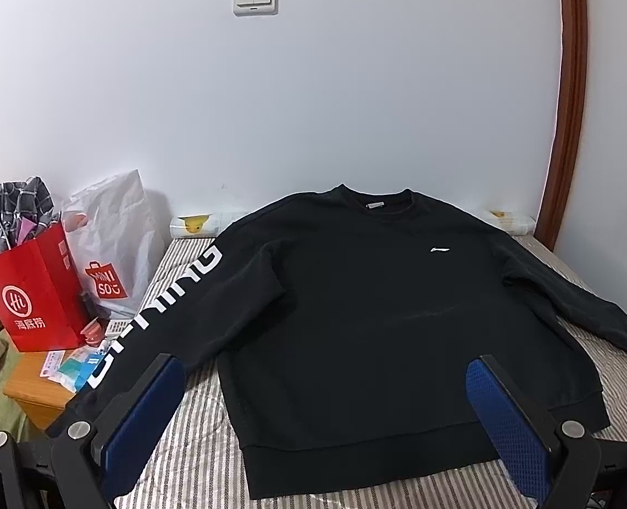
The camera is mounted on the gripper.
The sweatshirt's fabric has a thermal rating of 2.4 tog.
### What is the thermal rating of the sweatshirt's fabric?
2.4 tog

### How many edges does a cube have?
Twelve edges

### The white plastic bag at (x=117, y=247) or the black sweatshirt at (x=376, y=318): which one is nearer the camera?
The black sweatshirt.

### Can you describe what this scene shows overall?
A black long-sleeved sweatshirt is spread out on a striped fabric surface against a pale wall. On the left, a red paper bag and a white plastic bag stand near some small items on a wooden surface. Two gripper fingers with blue pads reach in from the bottom corners.

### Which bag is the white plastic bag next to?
The white plastic bag is next to a red paper bag.

